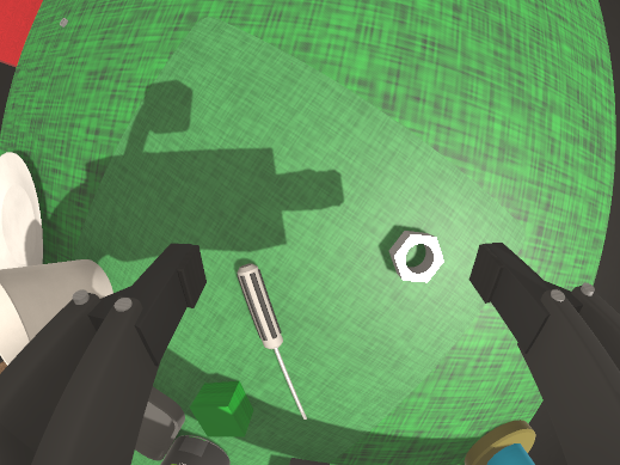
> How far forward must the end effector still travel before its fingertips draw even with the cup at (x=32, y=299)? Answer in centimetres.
1.1 cm
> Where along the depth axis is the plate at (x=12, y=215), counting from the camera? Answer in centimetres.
21.5 cm
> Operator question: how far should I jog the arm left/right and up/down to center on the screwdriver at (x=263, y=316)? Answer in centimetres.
left by 4.5 cm / down by 9.3 cm
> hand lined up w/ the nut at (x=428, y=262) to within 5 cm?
no
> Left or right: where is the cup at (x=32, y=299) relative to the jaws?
left
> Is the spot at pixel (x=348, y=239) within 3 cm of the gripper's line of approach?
no
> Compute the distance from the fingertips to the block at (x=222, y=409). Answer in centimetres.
18.1 cm
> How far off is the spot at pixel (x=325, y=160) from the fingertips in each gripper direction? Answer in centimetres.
left by 0.2 cm / up by 0.5 cm / forward by 12.1 cm
